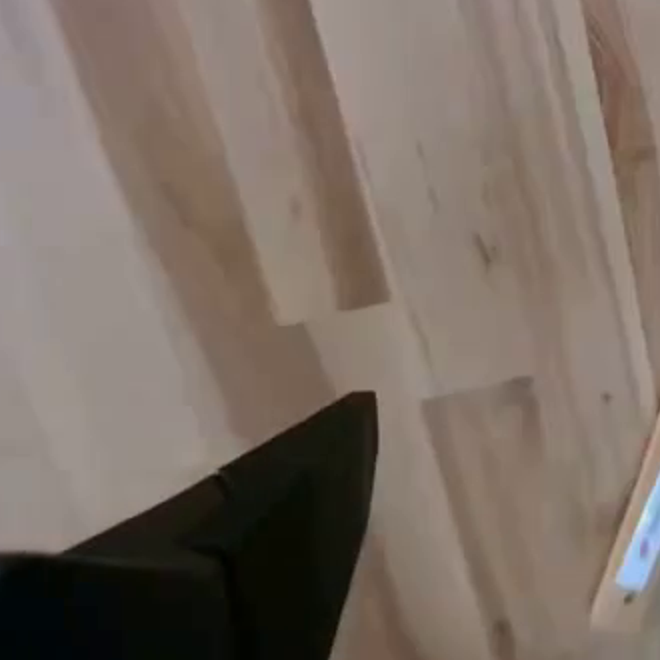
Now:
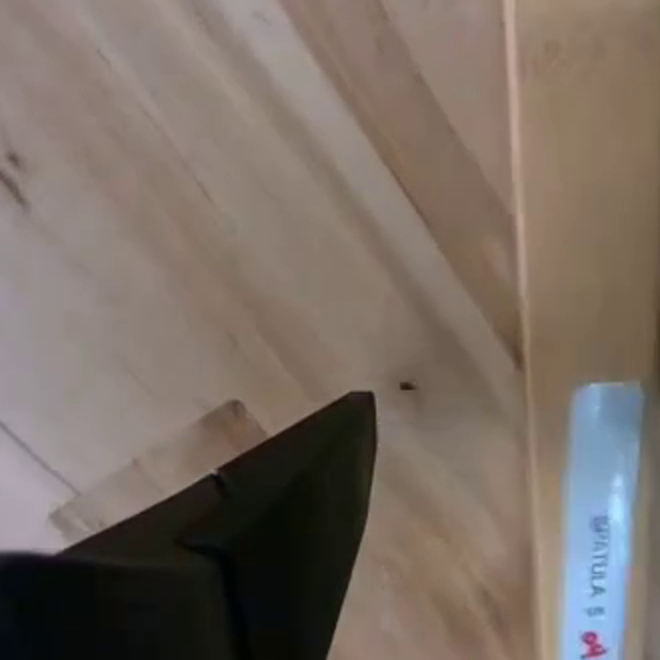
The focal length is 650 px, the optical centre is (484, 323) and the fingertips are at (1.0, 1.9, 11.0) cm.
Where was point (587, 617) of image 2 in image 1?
[647, 534]
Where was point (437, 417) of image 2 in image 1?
[612, 415]
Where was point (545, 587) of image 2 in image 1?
[630, 513]
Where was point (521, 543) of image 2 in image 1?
[626, 490]
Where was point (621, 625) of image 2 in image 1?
out of view
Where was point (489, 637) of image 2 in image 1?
[591, 533]
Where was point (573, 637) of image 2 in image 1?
[636, 542]
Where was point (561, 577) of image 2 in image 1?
[641, 510]
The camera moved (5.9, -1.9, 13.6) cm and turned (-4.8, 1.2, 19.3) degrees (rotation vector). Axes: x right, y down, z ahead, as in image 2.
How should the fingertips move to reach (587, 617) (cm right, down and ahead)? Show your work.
Same point in image 1: (647, 534)
Lens distortion: small
Without the rotation = (647, 534) rotated by (4.8, -1.2, -19.3) degrees = (680, 414)
Shift in y = 414 - 617 = -203 px
Pixels from centre = 414 - 323 = 91 px
Depth = (focal length × move down - pixels from centre × move ahead) / shift = (650 × (-1.9) - 91 × 13.6) / (-203) = (-1235 - 1237.6) / (-203) = -2472.6 / (-203) = 12.2 cm
Right of the camera = (x - centre x) × depth / focal length = (587 - 484) × 12.2 / 650 = 1.9 cm
Down from the camera = (y - centre y) × depth / focal length = (617 - 323) × 12.2 / 650 = 5.5 cm
Offset = (right, down, depth) - fingertips = (1.9, 5.5, 12.2) - (1.0, 1.9, 11.0) = (0.9, 3.6, 1.2) cm
Between the fingers? no
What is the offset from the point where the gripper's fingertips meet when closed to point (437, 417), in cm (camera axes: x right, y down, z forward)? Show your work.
Same point in image 1: (612, 415)
Lens distortion: small
Without the rotation = (612, 415) rotated by (4.8, -1.2, -19.3) degrees = (611, 316)
Shift in x = 611 - 437 = 174 px
Pixels from centre = 611 - 484 = 127 px
Depth = (focal length × move right - pixels from centre × move ahead) / shift = (650 × 5.9 - 127 × 13.6) / 174 = (3835 - 1727.2) / 174 = 2107.8 / 174 = 12.1 cm
Right of the camera = (x - centre x) × depth / focal length = (437 - 484) × 12.1 / 650 = -0.9 cm
Down from the camera = (y - centre y) × depth / focal length = (417 - 323) × 12.1 / 650 = 1.7 cm
Offset = (right, down, depth) - fingertips = (-0.9, 1.7, 12.1) - (1.0, 1.9, 11.0) = (-1.9, -0.2, 1.1) cm
Between the fingers? maybe
